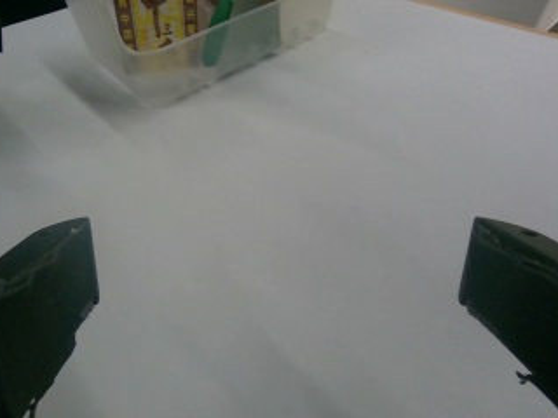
Input: I'm checking: the bin seen at (225, 44) further than 60 centimeters from the camera?
Output: No.
Input: Are the camera and the surface at (225, 182) more than 14 centimeters apart?
Output: Yes.
Input: Between the surface at (220, 21) and the bin seen at (225, 44), how far is it?
Output: ~1.8 centimeters.
Input: Estimate the distance between the camera and the surface at (180, 253).
Output: ~21.2 centimeters.
Input: How far is the surface at (180, 253) to the surface at (462, 20)?
Output: ~37.5 centimeters.
Input: What's the camera depth reading for the surface at (363, 23)?
Output: ~40.0 centimeters.
